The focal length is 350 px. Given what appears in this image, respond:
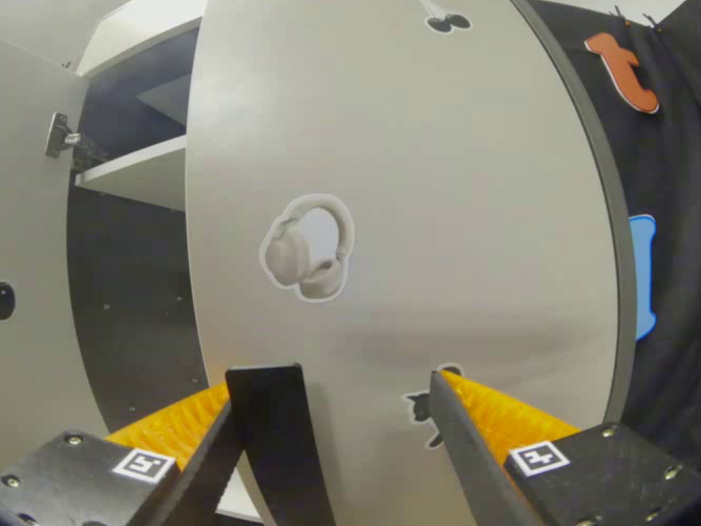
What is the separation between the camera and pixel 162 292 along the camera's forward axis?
449 mm

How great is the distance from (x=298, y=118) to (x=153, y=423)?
0.174 metres

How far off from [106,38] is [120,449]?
1.604 feet

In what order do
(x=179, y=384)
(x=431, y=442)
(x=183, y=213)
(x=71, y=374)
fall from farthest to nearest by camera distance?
(x=183, y=213)
(x=179, y=384)
(x=71, y=374)
(x=431, y=442)

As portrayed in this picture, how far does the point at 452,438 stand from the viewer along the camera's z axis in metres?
0.111

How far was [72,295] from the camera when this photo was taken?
0.897 feet

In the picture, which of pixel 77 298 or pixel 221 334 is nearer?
pixel 221 334

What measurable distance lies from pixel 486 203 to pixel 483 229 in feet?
0.050

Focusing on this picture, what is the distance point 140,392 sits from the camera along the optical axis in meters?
0.354

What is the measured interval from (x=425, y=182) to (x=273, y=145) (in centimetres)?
8.1

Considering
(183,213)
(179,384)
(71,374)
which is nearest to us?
(71,374)

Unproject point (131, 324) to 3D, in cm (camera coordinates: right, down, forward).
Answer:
(-28.7, 9.9, 37.1)

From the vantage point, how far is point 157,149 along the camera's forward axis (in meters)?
0.273

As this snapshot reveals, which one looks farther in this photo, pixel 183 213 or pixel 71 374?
pixel 183 213

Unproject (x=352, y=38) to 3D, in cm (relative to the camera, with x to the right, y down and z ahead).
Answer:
(0.2, -15.4, 16.1)

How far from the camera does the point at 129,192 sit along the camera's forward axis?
14.25 inches

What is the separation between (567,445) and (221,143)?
21.3 centimetres

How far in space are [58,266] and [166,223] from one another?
0.235 metres

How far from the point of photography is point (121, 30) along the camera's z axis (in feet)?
0.795

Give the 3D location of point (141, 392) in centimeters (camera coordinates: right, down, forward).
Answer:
(-27.7, 20.4, 35.7)

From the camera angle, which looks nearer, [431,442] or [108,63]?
[431,442]

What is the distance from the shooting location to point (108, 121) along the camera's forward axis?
0.320m

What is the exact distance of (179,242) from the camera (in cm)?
51.0
